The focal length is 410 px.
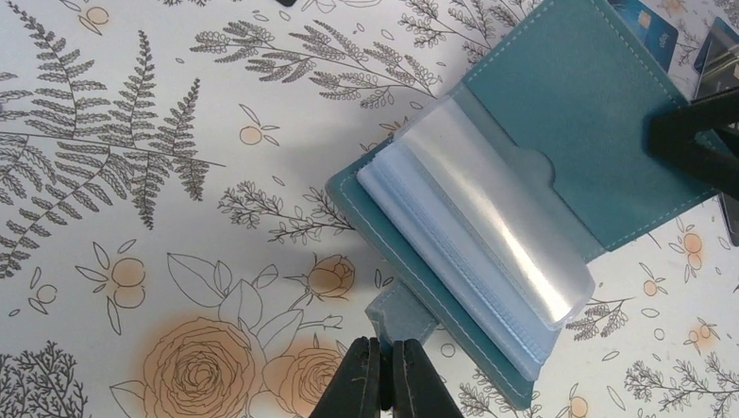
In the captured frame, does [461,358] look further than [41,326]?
Yes

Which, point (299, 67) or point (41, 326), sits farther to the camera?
point (299, 67)

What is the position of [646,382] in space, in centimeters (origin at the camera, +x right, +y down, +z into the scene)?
(13.3, 8.4, 19.0)

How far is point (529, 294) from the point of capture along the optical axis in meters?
0.14

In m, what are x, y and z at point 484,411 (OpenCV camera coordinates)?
(0.048, 0.084, 0.167)

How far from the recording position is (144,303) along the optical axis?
0.14 m

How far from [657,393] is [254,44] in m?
0.25

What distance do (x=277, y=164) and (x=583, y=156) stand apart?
0.13 m

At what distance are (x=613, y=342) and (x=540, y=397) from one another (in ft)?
0.16

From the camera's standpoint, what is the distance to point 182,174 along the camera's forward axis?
0.16m

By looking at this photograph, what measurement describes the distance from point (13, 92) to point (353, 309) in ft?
0.48

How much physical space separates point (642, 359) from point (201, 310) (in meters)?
0.20

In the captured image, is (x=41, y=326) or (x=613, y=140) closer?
(x=41, y=326)

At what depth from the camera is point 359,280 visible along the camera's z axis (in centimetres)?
16.5

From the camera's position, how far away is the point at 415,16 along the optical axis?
19.9 centimetres

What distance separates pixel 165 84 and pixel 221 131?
0.03 m

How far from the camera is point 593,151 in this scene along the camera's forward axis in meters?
0.17

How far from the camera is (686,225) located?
0.22 metres

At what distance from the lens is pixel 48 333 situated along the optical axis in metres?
0.13

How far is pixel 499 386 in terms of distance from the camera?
130mm

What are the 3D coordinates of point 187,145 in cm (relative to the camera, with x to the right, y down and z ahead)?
(-7.0, -2.4, 15.9)
